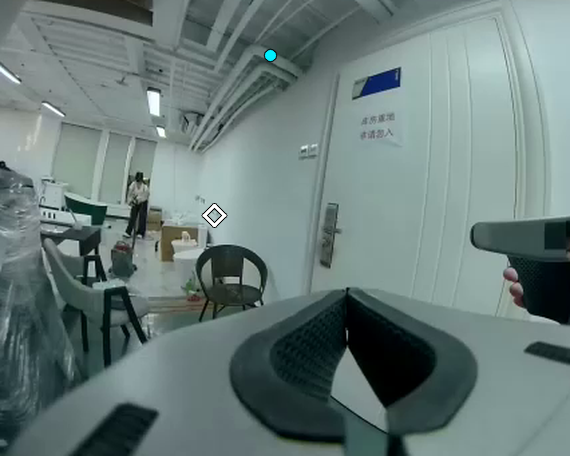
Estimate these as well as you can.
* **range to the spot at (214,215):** 373.9 cm
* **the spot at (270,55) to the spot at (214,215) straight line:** 289.6 cm
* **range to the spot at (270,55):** 131.8 cm
